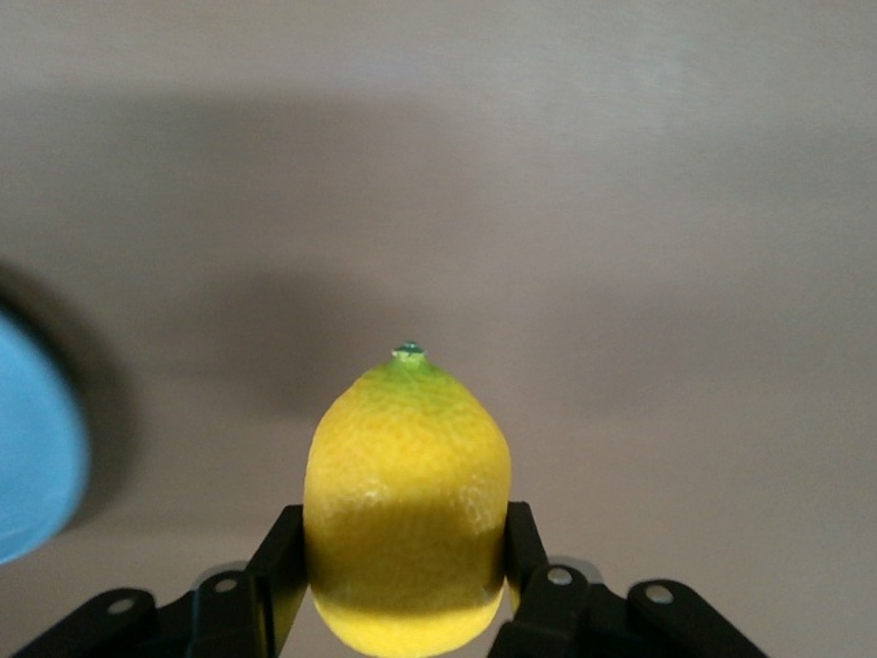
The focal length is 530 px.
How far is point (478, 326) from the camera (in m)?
0.30
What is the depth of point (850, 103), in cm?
26.1
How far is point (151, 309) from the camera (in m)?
0.28
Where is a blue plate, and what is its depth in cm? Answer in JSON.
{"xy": [44, 432], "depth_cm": 29.2}
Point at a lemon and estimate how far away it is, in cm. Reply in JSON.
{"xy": [409, 462], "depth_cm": 13.7}
